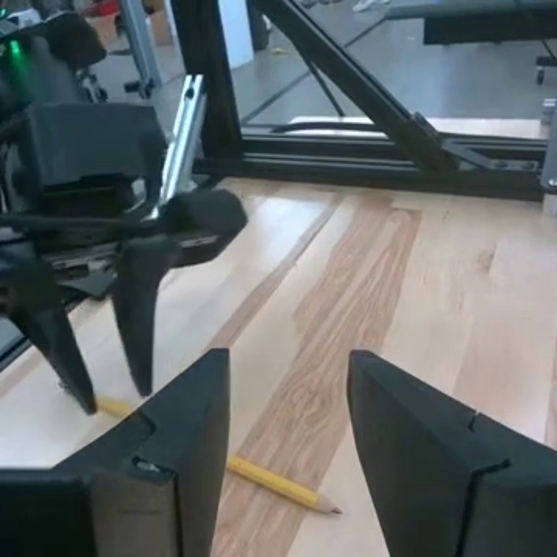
> Give the two-axis move, ignoring depth, that centers the gripper on the yellow pencil located at column 325, row 505.
(a) left: 2.6 cm; up: 11.8 cm
(b) right: 2.6 cm; up: 11.8 cm
(c) right: 2.6 cm; down: 11.8 cm
(d) left: 2.6 cm; down: 11.8 cm
c
> Going 4 cm along the direction the fingers point: short of the yellow pencil located at column 325, row 505 still?
(a) Yes
(b) No
a
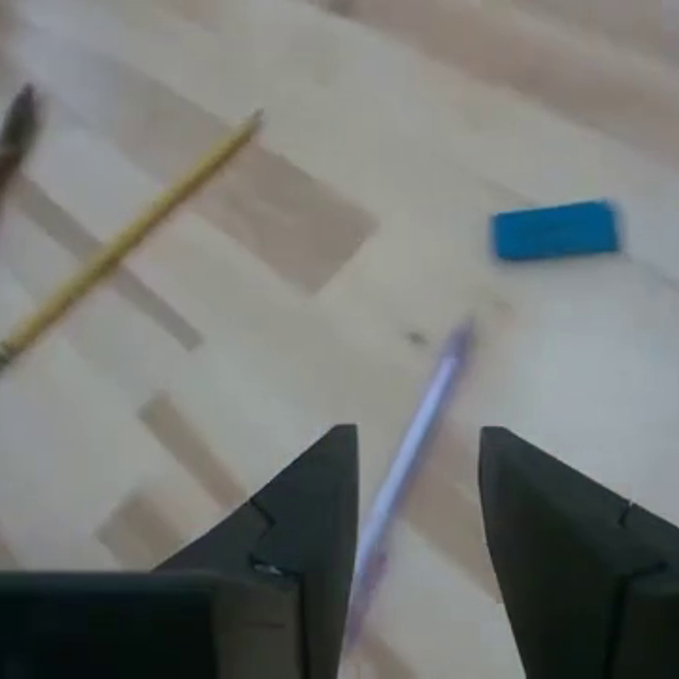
> Give the two-axis move, ignoring depth, that centers the gripper on the blue eraser.
(a) right: 7.1 cm; up: 1.3 cm
(b) left: 7.1 cm; up: 1.3 cm
a
> Going 30 cm along the direction the fingers point: short of the blue eraser still?
(a) No
(b) Yes
a
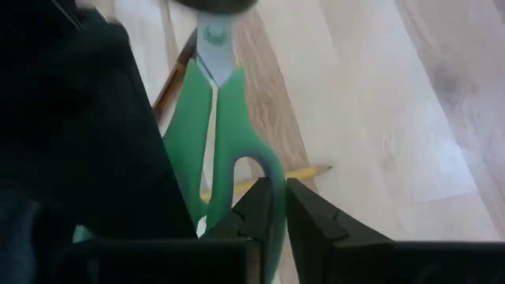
> Give the two-axis move, ignoring depth, that centers the gripper on the green-handled scissors.
Left: 1.6 cm; up: 1.8 cm
> Going 3 cm along the direction the fingers point: short of the yellow pencil still?
(a) No
(b) Yes
b
